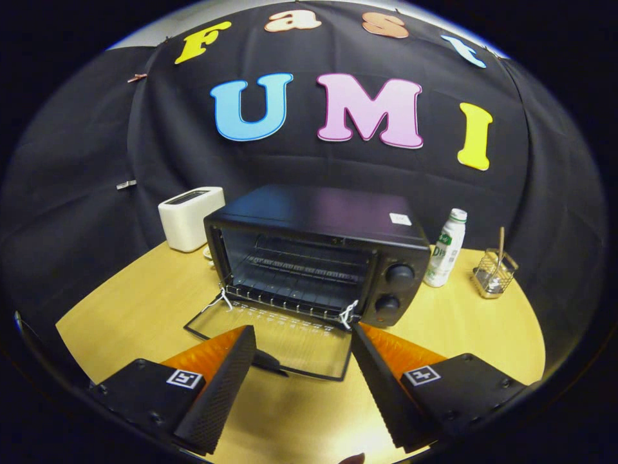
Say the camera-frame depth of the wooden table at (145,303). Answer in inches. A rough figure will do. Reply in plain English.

It's roughly 14 in from the lens.

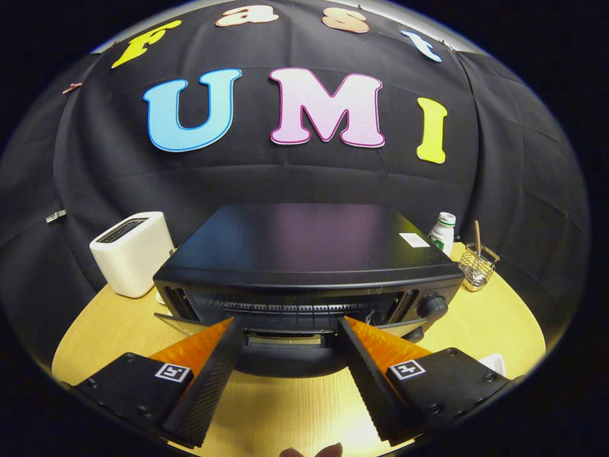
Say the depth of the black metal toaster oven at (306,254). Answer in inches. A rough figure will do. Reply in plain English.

It's roughly 8 in from the lens.

